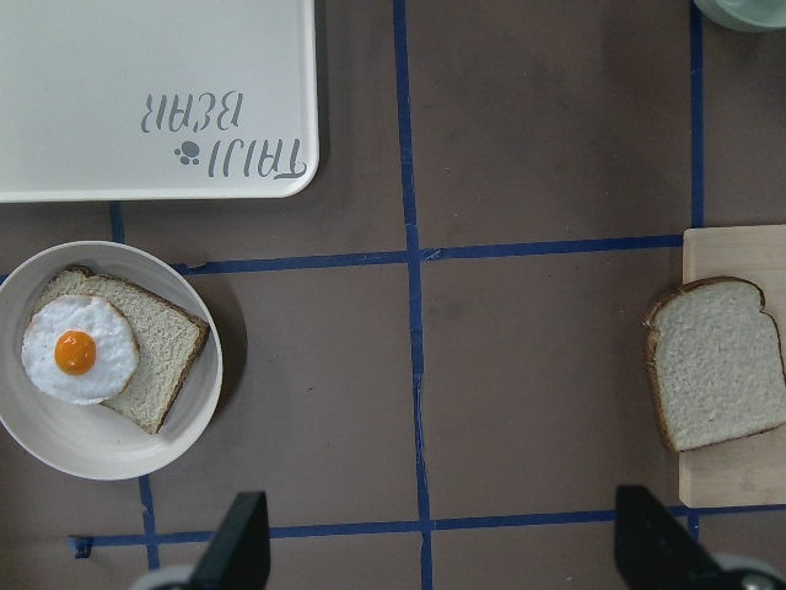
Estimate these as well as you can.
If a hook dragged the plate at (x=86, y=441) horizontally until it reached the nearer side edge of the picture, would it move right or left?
left
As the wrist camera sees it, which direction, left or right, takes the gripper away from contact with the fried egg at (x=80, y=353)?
right
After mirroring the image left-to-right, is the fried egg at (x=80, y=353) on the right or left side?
right
